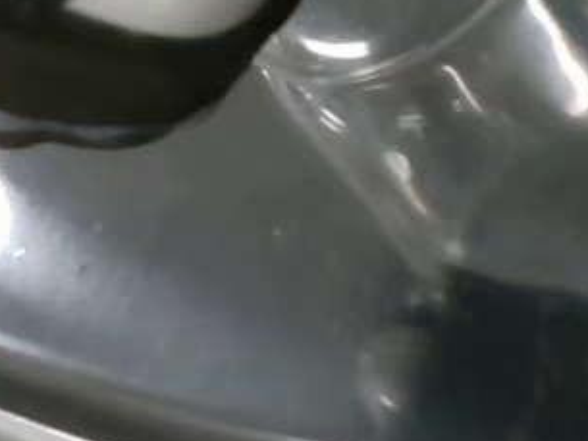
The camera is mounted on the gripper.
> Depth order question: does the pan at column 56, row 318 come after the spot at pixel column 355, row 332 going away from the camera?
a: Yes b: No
a: Yes
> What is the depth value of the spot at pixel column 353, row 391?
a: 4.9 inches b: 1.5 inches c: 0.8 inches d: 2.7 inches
a: 4.9 inches
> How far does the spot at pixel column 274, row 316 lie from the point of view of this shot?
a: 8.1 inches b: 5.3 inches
b: 5.3 inches
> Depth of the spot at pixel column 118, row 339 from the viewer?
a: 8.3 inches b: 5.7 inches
b: 5.7 inches
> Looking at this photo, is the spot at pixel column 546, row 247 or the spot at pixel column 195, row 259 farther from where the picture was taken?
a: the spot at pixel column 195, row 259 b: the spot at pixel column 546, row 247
a: the spot at pixel column 195, row 259
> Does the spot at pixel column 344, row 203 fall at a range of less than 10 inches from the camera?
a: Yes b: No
a: Yes
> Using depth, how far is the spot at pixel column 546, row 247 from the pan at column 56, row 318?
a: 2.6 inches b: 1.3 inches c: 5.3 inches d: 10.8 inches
a: 2.6 inches
